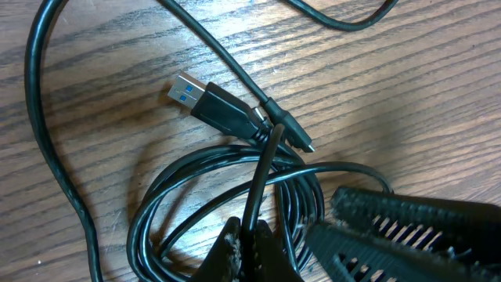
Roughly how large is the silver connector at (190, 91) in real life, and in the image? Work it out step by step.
Physical size: about 1.3 cm
Edge pixels: (174, 83), (200, 97)
Size in the image = sqrt((200 - 174)^2 + (97 - 83)^2) = 30 px
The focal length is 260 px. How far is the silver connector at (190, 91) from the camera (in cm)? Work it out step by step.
Depth = focal length * physical size / size in the image = 260 * 1.3 / 30 = 11.3 cm
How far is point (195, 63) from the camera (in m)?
0.125
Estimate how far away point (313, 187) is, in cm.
15.2
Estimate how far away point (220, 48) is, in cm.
12.5
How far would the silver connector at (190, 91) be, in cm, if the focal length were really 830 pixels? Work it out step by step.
Depth = focal length * physical size / size in the image = 830 * 1.3 / 30 = 36.0 cm
